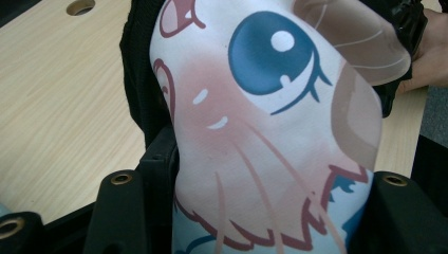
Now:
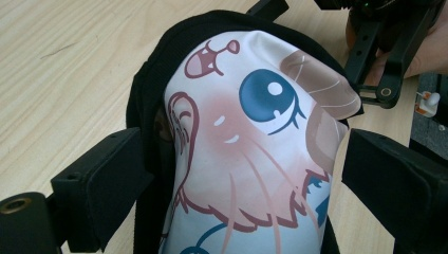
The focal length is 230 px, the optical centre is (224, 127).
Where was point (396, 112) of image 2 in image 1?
[405, 119]
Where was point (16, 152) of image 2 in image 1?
[124, 159]
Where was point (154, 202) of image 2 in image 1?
hidden
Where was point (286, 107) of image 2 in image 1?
moved
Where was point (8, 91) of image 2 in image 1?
[116, 119]
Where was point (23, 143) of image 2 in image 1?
[128, 153]
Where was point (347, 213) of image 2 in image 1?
hidden
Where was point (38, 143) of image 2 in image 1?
[137, 152]
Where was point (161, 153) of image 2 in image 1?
hidden
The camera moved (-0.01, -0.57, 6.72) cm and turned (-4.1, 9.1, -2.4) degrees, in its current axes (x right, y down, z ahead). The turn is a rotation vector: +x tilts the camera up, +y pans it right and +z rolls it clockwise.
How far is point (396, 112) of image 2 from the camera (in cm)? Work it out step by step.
Same point in image 1: (405, 119)
Lens distortion: small
Corrected for the turn = (405, 119) rotated by (4.1, -9.1, 2.4) degrees = (353, 110)
Shift in x = 353 - 396 = -43 px
Pixels from centre = 353 - 224 = 129 px
Depth = (focal length · move right - pixels from centre · move ahead) / shift = (230 · (-0.01) - 129 · 6.72) / (-43) = (-2.3 - 866.88) / (-43) = -869.18 / (-43) = 20.2 cm
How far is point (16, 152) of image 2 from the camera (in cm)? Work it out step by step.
Same point in image 1: (124, 159)
Lens distortion: small
Corrected for the turn = (124, 159) rotated by (4.1, -9.1, 2.4) degrees = (77, 139)
Shift in x = 77 - 16 = 61 px
Pixels from centre = 77 - 224 = -147 px
Depth = (focal length · move right - pixels from centre · move ahead) / shift = (230 · (-0.01) - (-147) · 6.72) / 61 = (-2.3 - (-987.84)) / 61 = 985.54 / 61 = 16.2 cm
